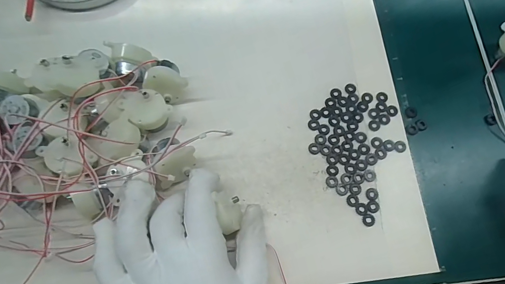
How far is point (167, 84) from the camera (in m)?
0.248
